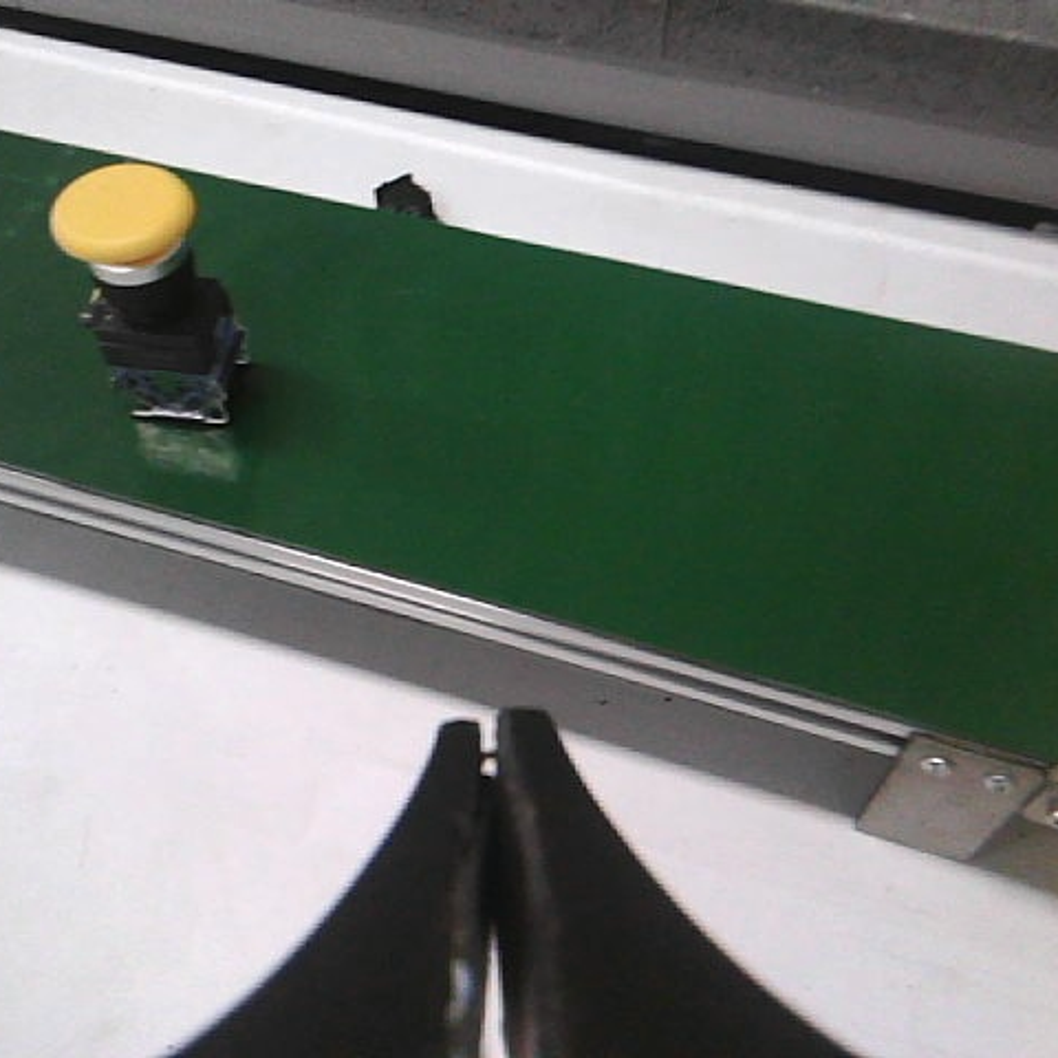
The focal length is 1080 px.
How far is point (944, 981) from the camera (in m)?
0.309
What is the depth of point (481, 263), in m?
0.384
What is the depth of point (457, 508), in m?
0.323
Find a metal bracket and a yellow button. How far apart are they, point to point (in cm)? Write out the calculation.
Metal bracket: pixel (946, 794), depth ≈ 29.8 cm
Yellow button: pixel (124, 214), depth ≈ 28.2 cm
Difference in the image plane ≈ 26.7 cm
Depth difference = 29.8 - 28.2 = 1.6 cm
Distance = √(difference in the image plane² + depth difference²) = √(26.7² + 1.6²) = 26.7 cm
